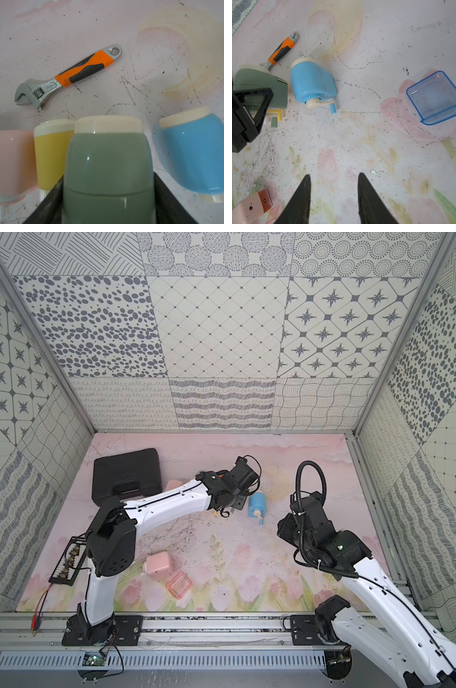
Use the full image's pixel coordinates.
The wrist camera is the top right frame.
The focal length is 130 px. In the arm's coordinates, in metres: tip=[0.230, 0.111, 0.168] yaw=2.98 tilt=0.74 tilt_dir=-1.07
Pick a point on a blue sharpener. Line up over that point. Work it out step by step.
Blue sharpener: pixel (310, 83)
Where the gripper would land: (375, 147)
Error right in the picture ≈ -0.084 m
Error up in the picture ≈ 0.102 m
Picture right, in the arm's axes = (cos(yaw), sin(yaw)) = (cos(2.98), sin(2.98)) = (-0.987, 0.161)
Picture up, in the arm's axes = (-sin(yaw), cos(yaw)) = (-0.161, -0.987)
Move = error right × picture right + error up × picture up = -0.084 × (-0.987, 0.161) + 0.102 × (-0.161, -0.987) = (0.066, -0.114) m
Target = tip + move = (0.230, 0.111) + (0.066, -0.114) = (0.296, -0.003) m
Length of the move = √(0.066² + (-0.114)²) = 0.132 m
Lined up before the move (within 0.02 m)? 0.132 ≥ 0.02, so no
